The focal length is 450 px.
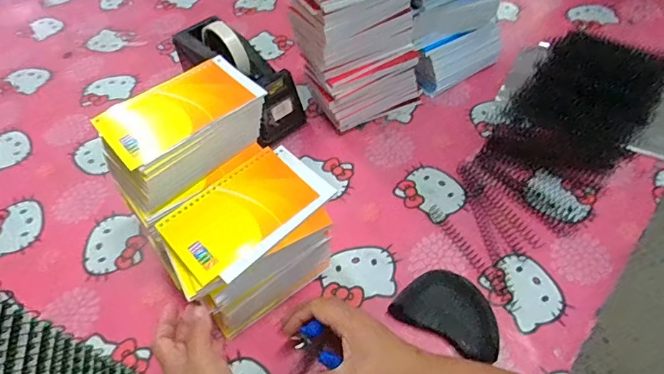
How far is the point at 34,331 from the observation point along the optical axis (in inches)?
9.65

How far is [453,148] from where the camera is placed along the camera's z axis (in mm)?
595

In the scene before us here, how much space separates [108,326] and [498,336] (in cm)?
39.5

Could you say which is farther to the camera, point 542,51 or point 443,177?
point 542,51

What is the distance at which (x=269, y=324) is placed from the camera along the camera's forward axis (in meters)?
0.46

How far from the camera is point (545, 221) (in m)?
0.52

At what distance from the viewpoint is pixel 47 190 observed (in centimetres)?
59.0

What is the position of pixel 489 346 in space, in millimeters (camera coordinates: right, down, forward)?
(149, 151, 427)

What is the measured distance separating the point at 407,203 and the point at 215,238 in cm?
24.9

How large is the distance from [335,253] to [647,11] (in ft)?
2.25

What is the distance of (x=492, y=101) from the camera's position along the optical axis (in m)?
0.64

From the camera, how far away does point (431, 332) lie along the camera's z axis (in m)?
0.45

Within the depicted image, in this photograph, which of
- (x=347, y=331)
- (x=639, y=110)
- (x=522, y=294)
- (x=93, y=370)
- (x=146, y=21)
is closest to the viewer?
(x=93, y=370)

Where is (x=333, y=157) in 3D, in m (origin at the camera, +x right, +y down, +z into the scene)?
(0.002, -0.039, 0.602)

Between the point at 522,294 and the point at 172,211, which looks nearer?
the point at 172,211

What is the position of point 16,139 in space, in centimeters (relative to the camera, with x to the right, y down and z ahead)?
(-45.9, -7.0, 65.6)

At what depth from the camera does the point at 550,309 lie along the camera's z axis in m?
0.46

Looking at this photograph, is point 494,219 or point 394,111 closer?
point 494,219

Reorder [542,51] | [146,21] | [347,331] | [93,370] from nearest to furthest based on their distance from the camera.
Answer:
[93,370] → [347,331] → [542,51] → [146,21]

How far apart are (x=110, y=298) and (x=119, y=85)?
0.38 metres

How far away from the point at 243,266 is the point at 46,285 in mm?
275

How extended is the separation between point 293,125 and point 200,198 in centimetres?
24.3

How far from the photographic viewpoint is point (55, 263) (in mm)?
519
